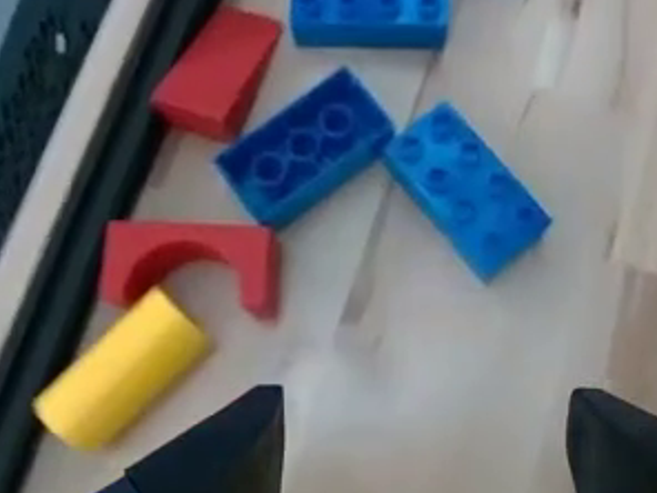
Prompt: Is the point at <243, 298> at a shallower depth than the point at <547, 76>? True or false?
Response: True

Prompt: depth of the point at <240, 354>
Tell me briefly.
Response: About 28.1 centimeters from the camera.

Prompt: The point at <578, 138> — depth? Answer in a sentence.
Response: I'd say 29.2 centimeters.

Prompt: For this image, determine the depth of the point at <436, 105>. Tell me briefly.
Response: Estimated at 30.1 centimeters.

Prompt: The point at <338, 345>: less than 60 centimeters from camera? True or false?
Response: True

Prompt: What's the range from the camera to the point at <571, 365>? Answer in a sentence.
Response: I'd estimate 26.9 centimeters.

